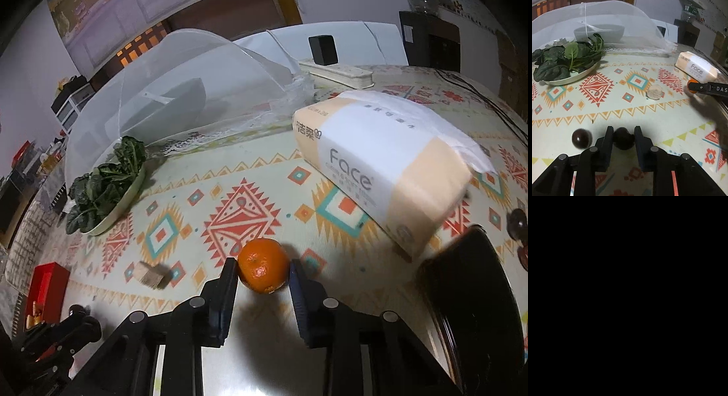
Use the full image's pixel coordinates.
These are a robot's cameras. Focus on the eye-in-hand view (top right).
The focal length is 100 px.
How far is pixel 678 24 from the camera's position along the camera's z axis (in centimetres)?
111.7

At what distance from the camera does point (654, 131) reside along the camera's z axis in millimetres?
154

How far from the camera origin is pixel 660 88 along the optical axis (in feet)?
0.61

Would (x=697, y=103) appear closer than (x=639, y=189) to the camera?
No

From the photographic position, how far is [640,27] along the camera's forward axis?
0.31 m

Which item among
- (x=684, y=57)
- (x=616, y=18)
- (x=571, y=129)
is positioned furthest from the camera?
(x=616, y=18)

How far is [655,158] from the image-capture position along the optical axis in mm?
67

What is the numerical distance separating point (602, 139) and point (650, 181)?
88 mm

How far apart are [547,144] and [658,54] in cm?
42.2

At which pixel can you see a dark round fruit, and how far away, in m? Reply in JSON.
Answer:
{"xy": [624, 138], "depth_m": 0.105}

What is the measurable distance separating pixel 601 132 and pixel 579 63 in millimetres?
154

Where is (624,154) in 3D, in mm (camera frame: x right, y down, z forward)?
(-6, 76, 124)

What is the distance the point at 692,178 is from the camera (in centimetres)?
4.1

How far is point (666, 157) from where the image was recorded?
0.06 meters

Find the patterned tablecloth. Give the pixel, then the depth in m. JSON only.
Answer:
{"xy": [641, 116], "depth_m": 0.170}

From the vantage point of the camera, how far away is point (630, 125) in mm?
156

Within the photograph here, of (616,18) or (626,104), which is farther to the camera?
(616,18)

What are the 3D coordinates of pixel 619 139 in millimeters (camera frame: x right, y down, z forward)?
(-11, 44, 105)
